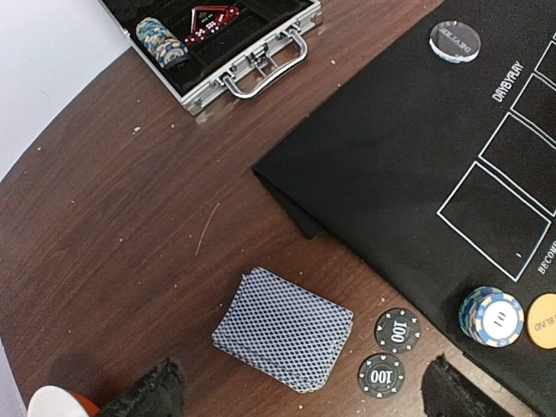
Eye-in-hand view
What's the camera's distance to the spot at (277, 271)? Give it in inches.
around 11.5 in

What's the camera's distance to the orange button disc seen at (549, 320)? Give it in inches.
around 8.3 in

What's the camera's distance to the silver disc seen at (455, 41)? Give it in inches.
around 12.4 in

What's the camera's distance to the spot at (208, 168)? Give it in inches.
around 13.6 in

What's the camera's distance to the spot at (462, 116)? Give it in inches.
around 11.5 in

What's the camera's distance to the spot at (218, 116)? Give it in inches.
around 14.4 in

